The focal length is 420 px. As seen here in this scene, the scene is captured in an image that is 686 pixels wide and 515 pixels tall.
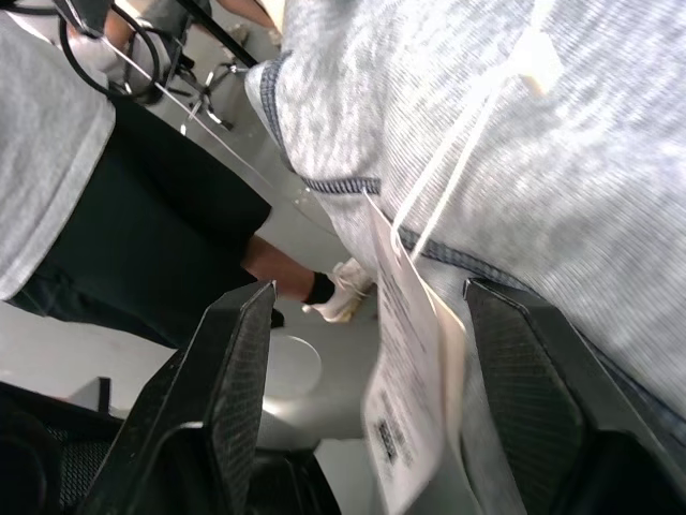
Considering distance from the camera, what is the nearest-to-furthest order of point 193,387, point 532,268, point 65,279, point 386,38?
point 193,387, point 532,268, point 386,38, point 65,279

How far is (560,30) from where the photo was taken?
0.291 feet

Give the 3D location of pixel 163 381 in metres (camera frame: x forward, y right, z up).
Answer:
(0.068, -0.028, -0.020)

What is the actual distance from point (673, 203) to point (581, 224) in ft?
0.050

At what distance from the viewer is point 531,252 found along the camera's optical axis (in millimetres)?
91

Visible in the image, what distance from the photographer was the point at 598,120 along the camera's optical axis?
0.083 metres

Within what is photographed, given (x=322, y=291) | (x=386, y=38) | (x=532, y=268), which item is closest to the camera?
(x=532, y=268)

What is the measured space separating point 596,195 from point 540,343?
0.105 feet

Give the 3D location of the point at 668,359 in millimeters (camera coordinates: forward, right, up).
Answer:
(73, 58, -18)

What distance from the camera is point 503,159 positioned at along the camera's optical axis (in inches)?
3.65

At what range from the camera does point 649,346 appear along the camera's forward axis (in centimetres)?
7.5

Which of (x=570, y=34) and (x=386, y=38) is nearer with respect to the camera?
(x=570, y=34)

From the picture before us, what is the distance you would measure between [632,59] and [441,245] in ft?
0.179

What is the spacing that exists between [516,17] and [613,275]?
0.201 feet

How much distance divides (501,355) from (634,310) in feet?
0.082

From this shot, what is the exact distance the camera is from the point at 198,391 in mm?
64

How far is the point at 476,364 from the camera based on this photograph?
9.9 centimetres

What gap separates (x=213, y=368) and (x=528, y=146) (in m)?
0.076

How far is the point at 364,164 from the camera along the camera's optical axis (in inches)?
5.37

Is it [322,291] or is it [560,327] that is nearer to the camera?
[560,327]

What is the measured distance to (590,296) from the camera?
0.083m

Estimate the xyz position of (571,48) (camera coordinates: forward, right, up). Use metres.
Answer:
(0.087, 0.049, 0.043)
